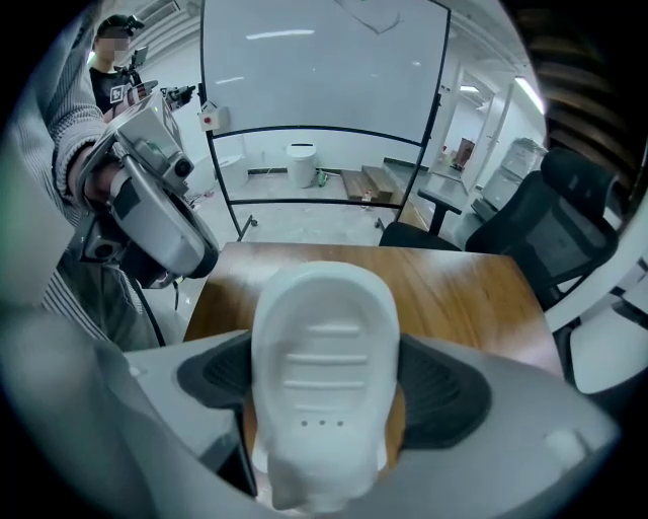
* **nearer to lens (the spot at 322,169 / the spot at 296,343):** the spot at 296,343
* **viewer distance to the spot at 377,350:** 2.7 inches
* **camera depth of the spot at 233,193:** 72.7 inches
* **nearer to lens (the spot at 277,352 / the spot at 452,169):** the spot at 277,352
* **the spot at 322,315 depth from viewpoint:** 2.8 inches
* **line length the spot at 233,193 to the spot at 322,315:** 93.2 inches
